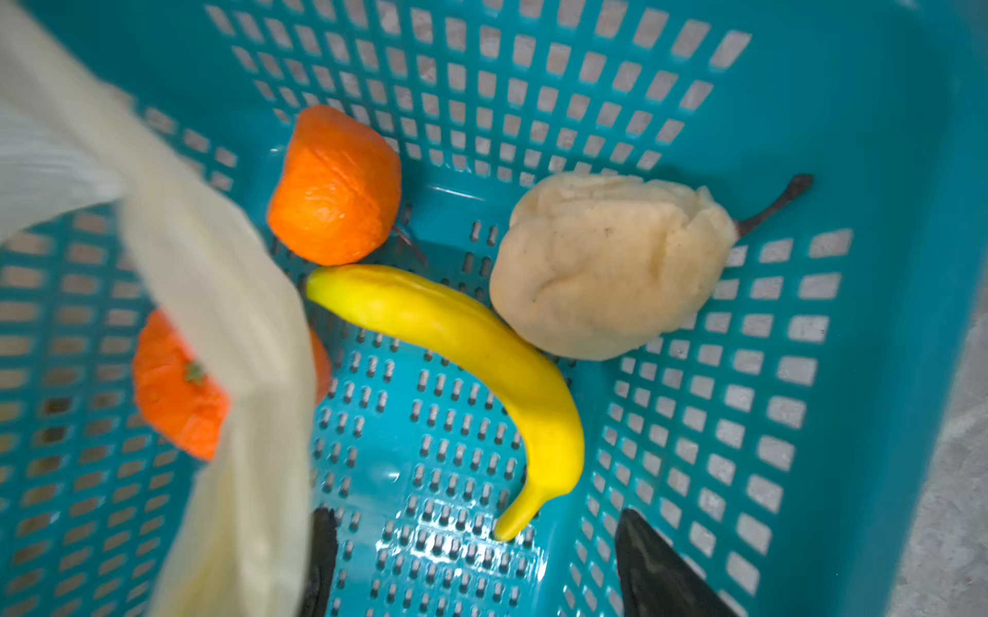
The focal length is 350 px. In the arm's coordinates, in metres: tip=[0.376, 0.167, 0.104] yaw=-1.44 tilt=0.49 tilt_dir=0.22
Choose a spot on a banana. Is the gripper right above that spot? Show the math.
Banana: at (382, 298)
Going straight down, the gripper lands at: (482, 434)
Offset right in the image ≈ -0.040 m
Offset up in the image ≈ 0.063 m
Image right, in the arm's axes = (cos(yaw), sin(yaw)) = (cos(-1.44), sin(-1.44)) = (0.130, -0.991)
Image up, in the arm's axes = (-sin(yaw), cos(yaw)) = (0.991, 0.130)
Move = offset right × image right + offset up × image up = -0.040 × (0.130, -0.991) + 0.063 × (0.991, 0.130) = (0.057, 0.048) m
Target = tip + move = (0.376, 0.167) + (0.057, 0.048) = (0.433, 0.215) m
Distance to move = √(0.057² + 0.048²) = 0.075 m
Lined up (within 0.02 m)? 0.075 ≥ 0.02, so no
